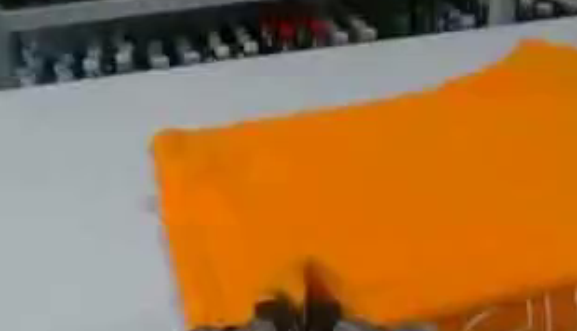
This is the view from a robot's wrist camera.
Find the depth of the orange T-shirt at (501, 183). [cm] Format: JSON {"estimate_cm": 42.2}
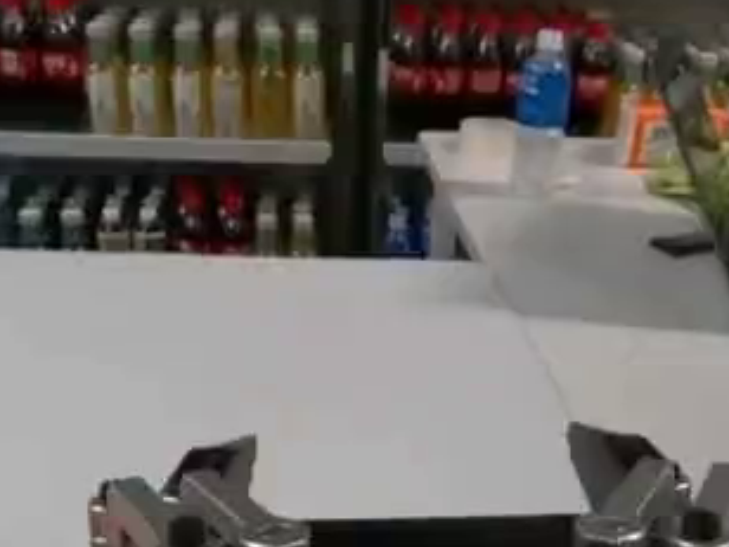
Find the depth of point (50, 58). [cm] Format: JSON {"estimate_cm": 137.6}
